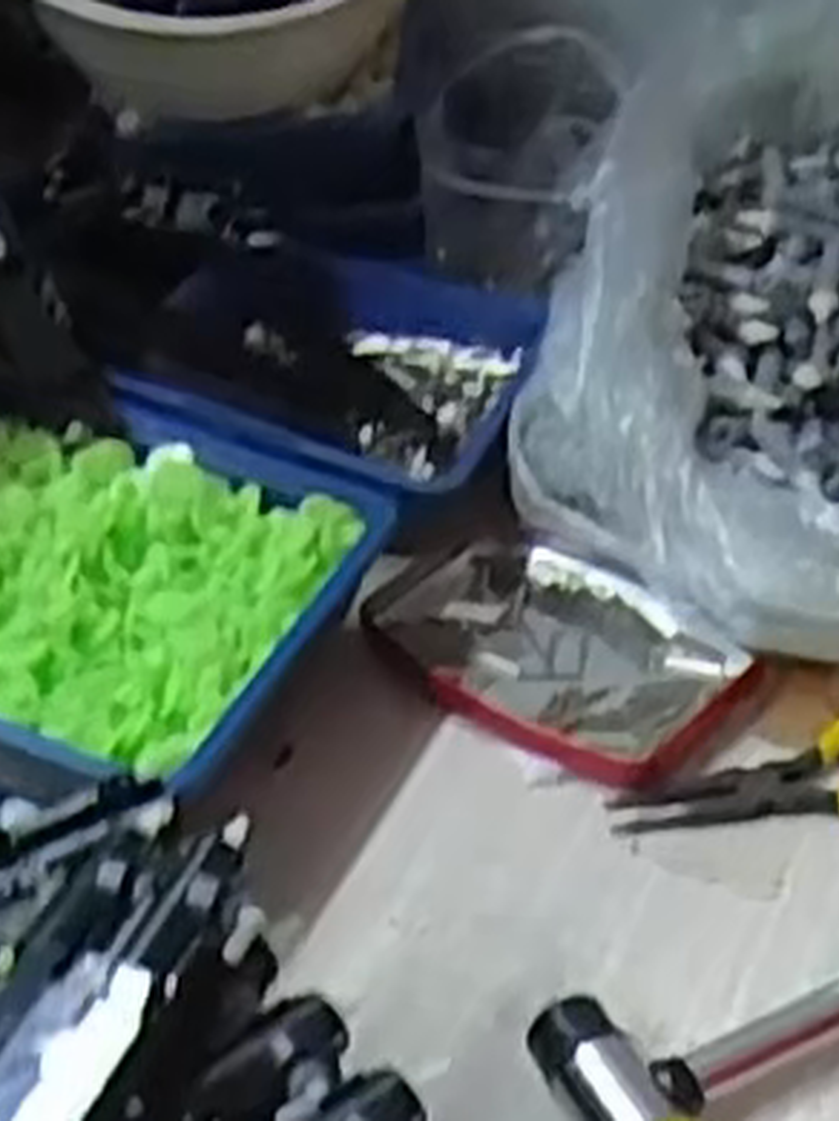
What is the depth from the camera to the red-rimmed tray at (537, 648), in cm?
56.2
